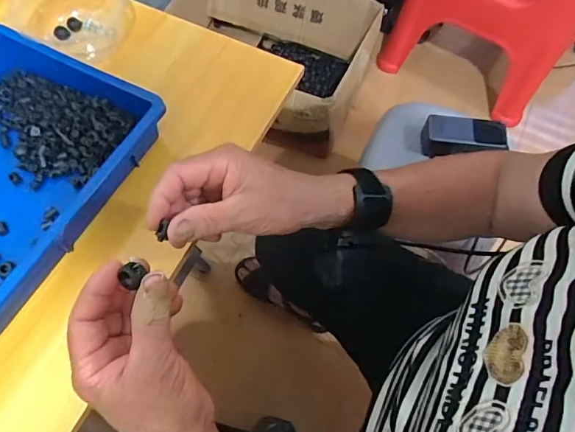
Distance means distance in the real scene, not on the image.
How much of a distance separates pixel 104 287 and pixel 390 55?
1.210 metres

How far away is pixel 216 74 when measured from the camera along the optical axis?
0.650 m

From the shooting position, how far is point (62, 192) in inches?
19.84

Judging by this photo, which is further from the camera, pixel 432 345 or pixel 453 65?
pixel 453 65

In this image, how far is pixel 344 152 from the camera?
1168 mm

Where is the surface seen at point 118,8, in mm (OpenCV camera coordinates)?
(-233, -286, 636)

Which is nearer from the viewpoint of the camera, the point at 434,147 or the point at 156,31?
the point at 156,31

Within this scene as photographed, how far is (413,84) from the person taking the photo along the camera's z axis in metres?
1.246

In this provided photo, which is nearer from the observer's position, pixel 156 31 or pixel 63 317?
pixel 63 317

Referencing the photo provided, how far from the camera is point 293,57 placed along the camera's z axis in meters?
1.278

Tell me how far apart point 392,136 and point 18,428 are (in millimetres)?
673

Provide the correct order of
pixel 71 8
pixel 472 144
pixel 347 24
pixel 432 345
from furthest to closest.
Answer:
pixel 347 24, pixel 472 144, pixel 71 8, pixel 432 345

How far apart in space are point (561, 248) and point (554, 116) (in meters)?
1.174

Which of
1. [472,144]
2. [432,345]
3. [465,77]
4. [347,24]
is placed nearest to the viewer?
[432,345]

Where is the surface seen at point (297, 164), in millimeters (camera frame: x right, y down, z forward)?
(24, -129, 1161)

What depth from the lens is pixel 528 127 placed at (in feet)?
4.083

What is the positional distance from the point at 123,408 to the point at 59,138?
356mm

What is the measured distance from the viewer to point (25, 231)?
0.480m

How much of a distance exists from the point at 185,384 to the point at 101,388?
0.165 feet

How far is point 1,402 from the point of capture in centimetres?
46.5

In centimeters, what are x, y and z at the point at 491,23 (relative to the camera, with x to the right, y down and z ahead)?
(45.2, -42.7, 102.1)

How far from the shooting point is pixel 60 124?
52.4cm

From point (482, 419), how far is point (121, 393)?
0.208 m
